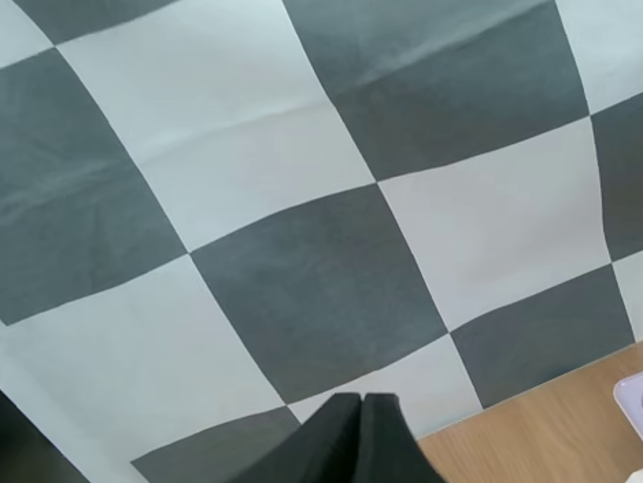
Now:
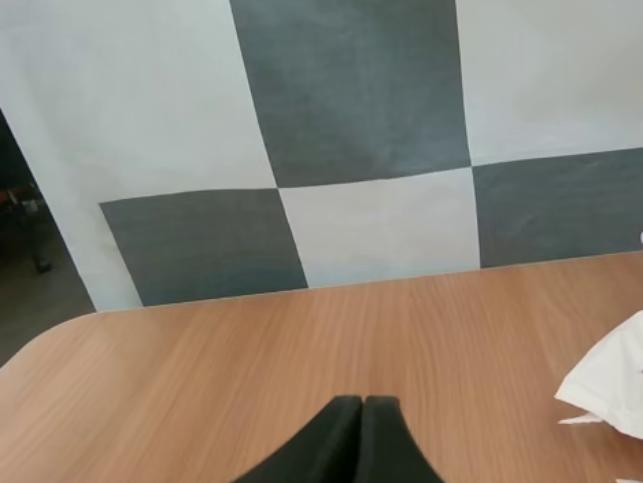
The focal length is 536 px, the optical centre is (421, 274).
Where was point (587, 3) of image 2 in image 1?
[507, 190]
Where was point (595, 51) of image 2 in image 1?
[526, 219]
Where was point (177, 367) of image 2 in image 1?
out of view
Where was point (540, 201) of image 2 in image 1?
[516, 338]
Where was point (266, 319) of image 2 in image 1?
out of view
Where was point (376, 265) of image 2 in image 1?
hidden
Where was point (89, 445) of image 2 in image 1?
out of view
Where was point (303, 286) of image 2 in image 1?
hidden
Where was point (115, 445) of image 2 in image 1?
out of view
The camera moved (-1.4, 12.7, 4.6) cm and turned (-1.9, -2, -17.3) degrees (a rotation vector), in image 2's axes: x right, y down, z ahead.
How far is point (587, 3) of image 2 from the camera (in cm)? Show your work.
Same point in image 1: (507, 190)
Lens distortion: small
Without the rotation = (507, 190) rotated by (1.9, 2, 17.3) degrees = (551, 204)
Shift in y = 204 − 3 = 201 px
Pixels from centre = 204 − 274 = -70 px
Depth = (focal length × move down − pixels from centre × move ahead) / shift = (536 × 12.7 − (-70) × 4.6) / 201 = (6807.2 − (-322)) / 201 = 7129.2 / 201 = 35.5 cm
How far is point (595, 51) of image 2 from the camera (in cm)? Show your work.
Same point in image 1: (526, 219)
Lens distortion: small
Without the rotation = (526, 219) rotated by (1.9, 2, 17.3) degrees = (560, 238)
Shift in y = 238 − 51 = 187 px
Pixels from centre = 238 − 274 = -36 px
Depth = (focal length × move down − pixels from centre × move ahead) / shift = (536 × 12.7 − (-36) × 4.6) / 187 = (6807.2 − (-165.6)) / 187 = 6972.8 / 187 = 37.3 cm
